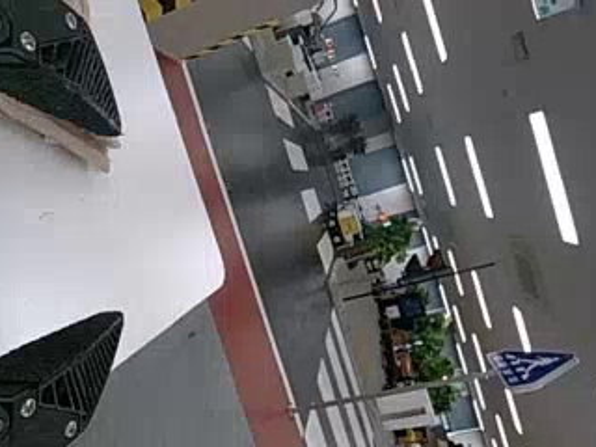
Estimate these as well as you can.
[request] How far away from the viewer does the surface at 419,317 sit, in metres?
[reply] 14.09 m
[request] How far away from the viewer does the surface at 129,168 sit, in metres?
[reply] 0.45 m
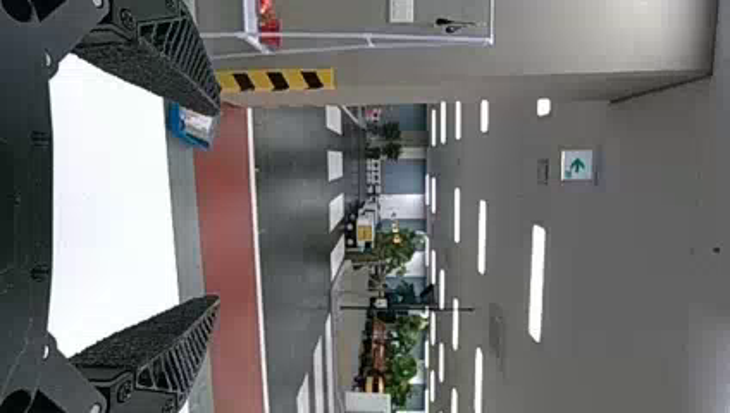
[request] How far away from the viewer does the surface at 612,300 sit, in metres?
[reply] 2.71 m
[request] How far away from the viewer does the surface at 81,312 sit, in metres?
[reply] 0.36 m
